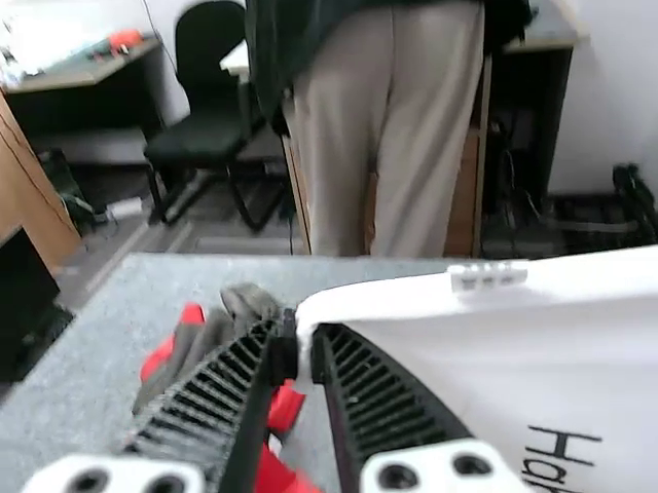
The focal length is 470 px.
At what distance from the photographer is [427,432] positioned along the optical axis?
3.30 inches

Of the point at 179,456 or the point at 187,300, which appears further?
the point at 187,300

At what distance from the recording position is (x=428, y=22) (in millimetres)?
727

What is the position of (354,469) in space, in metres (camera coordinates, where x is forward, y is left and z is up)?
(0.077, -0.006, -0.038)

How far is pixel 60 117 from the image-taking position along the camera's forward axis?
214.1 cm

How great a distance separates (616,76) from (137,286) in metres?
1.446

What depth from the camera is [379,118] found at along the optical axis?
2.766 feet

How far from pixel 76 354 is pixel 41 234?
1.422 meters

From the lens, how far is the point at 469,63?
0.770 m

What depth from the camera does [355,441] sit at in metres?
0.084

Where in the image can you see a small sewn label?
(487,274)

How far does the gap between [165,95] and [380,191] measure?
4.966ft

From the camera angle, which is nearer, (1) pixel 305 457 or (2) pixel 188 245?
(1) pixel 305 457

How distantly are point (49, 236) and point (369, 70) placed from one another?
5.305ft

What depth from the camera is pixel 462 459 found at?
7.5 cm

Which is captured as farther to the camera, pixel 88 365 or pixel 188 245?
pixel 188 245

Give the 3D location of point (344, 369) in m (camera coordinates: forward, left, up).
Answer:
(0.104, -0.007, -0.028)

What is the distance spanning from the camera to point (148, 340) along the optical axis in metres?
0.623
